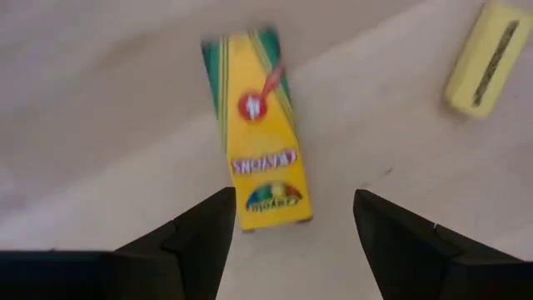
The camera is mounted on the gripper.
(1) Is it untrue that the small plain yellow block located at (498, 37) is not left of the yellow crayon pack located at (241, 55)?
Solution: no
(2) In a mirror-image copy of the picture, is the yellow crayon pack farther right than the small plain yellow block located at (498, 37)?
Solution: yes
